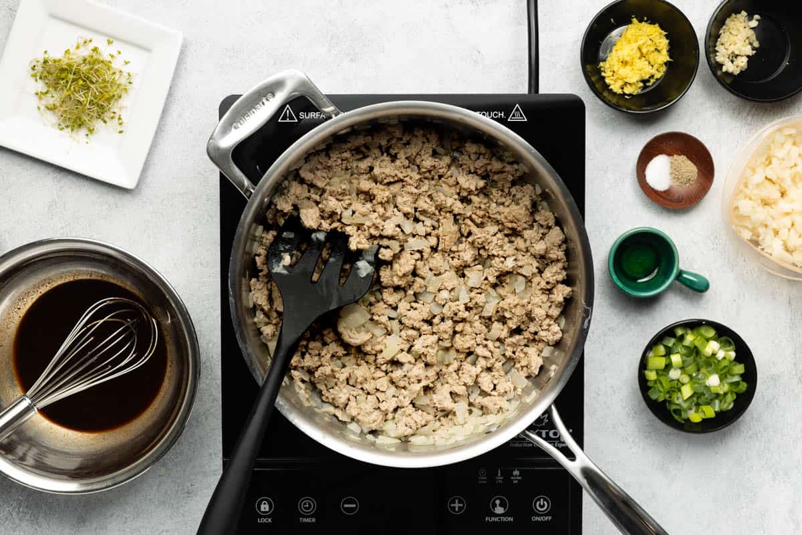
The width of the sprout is 7.9 cm.
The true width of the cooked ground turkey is 23.7 cm.
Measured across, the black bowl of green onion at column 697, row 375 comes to 9.9 cm.
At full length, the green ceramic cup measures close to 8.8 cm.
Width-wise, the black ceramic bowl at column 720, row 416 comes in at 9.6 cm.
